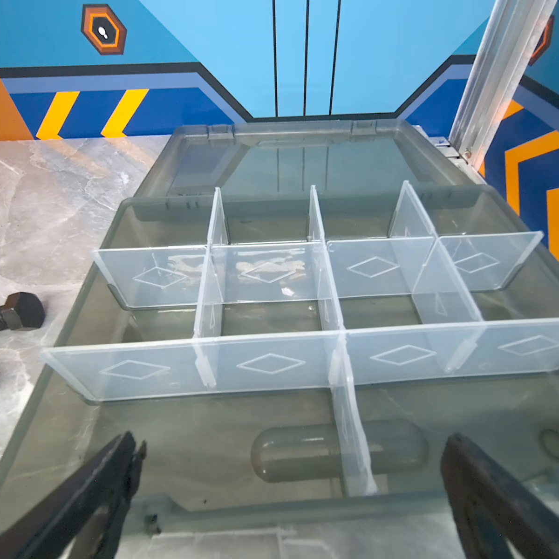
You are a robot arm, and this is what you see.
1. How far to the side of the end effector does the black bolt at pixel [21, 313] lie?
7.0 in left
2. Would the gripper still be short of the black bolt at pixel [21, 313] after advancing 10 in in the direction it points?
no
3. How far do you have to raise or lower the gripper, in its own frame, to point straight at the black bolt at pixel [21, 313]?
1.2 in down
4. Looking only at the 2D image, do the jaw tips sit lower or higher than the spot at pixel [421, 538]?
higher
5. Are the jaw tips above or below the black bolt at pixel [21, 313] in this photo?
below
